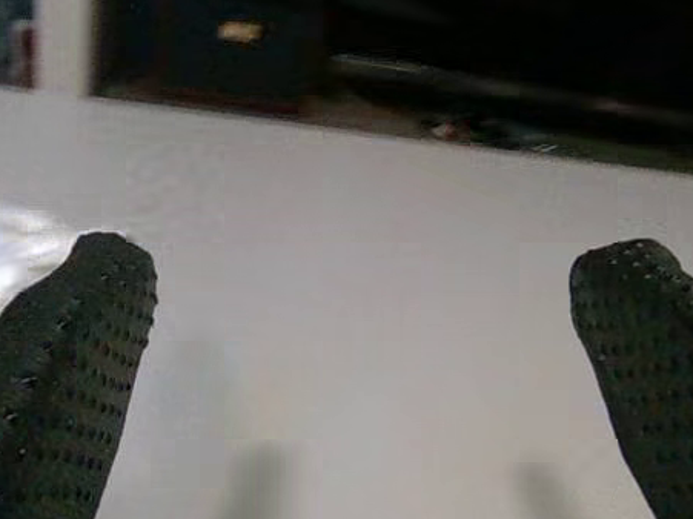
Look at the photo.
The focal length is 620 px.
Quick one: the point at <185, 82> nearer the lens than the point at <122, 398>? Answer: No.
Estimate the camera's range to the point at <94, 464>. Round it. Answer: It's roughly 8 cm from the lens.
Could you tell me how far apart the point at <28, 272> and the point at <122, 398> really are? Round it. Answer: The distance is about 17 cm.
Need depth of the point at <177, 229> from the camera. Round it. Answer: The depth is 29 cm.
Determine whether the point at <180, 91> is positioned at a distance of less than 200 cm from the camera. Answer: Yes.
Distance from camera: which is greater, the point at <28, 272> or the point at <79, 507>? Answer: The point at <28, 272> is farther.
What's the 3D distance the point at <177, 229> to the point at <180, 91>? Round it. Answer: Just about 62 cm.
